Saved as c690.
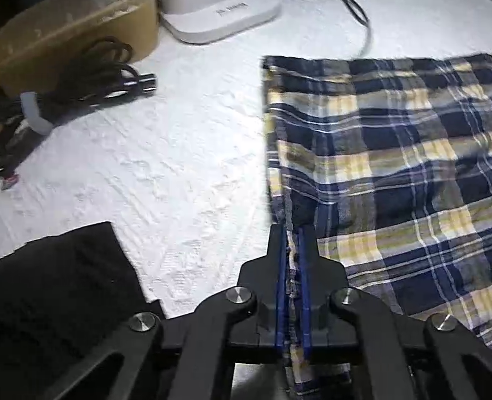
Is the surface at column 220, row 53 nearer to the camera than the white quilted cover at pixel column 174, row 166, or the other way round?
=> The white quilted cover at pixel column 174, row 166 is closer.
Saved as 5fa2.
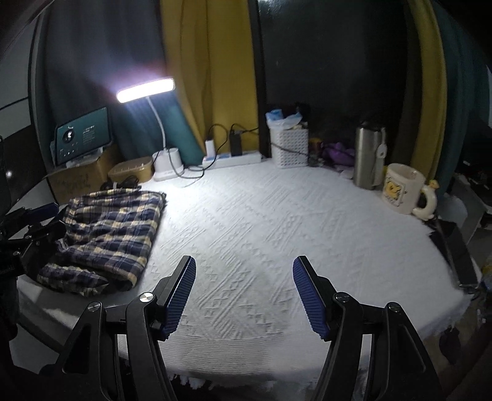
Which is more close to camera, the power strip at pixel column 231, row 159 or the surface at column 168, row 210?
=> Should be the surface at column 168, row 210.
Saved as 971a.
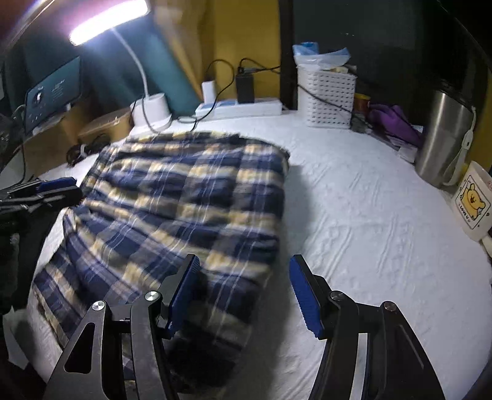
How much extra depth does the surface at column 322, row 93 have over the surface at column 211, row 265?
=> by 14.5 centimetres
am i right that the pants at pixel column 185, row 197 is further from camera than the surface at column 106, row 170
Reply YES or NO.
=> NO
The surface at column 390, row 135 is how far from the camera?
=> Somewhere near 27.3 centimetres.
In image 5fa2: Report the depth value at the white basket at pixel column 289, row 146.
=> 50.2 centimetres from the camera.
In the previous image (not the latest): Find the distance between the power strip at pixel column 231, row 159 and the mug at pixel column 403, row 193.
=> Approximately 48.9 centimetres.
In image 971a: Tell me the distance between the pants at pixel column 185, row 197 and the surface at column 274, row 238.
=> 8.5 centimetres or so.
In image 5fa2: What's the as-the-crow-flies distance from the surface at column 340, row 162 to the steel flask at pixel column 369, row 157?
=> Estimated: 13.9 centimetres.
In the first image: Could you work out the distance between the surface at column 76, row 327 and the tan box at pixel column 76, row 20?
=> About 19.1 centimetres.
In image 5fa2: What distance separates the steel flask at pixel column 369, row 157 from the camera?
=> Close to 34.8 centimetres.
